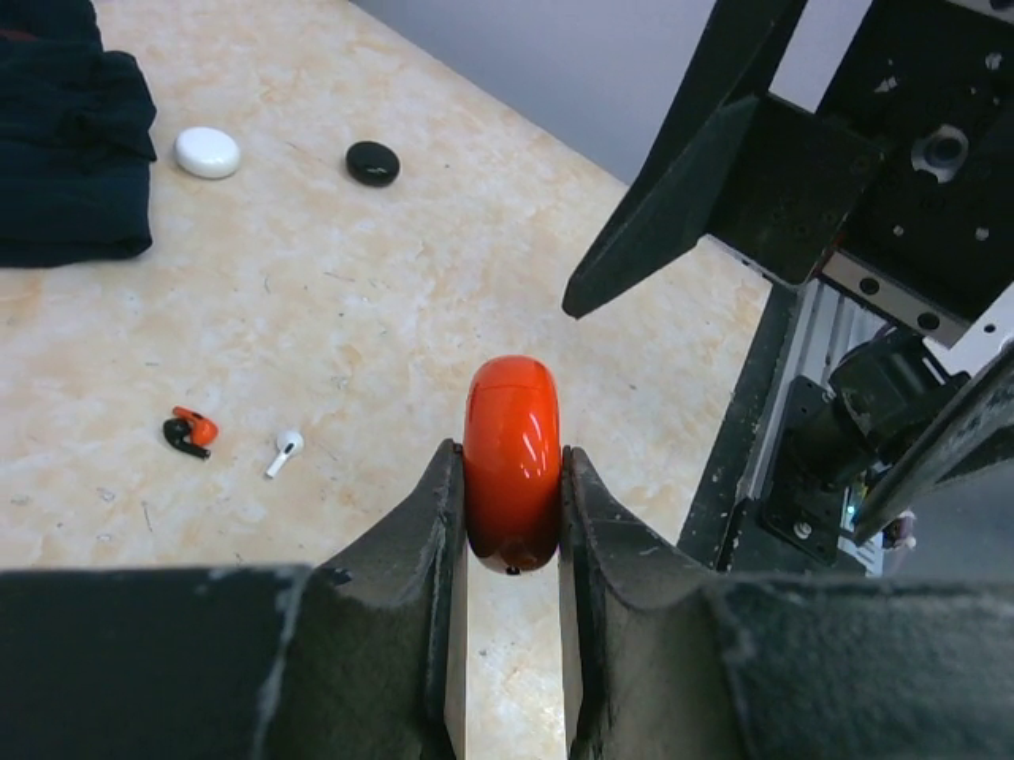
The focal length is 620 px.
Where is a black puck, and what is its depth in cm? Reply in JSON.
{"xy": [371, 162], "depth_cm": 56.0}
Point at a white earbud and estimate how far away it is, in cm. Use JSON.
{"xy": [290, 442], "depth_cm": 38.2}
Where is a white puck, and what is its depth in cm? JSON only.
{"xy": [206, 151], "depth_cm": 49.3}
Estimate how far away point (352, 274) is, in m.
0.498
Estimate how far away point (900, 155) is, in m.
0.178
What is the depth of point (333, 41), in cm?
68.7
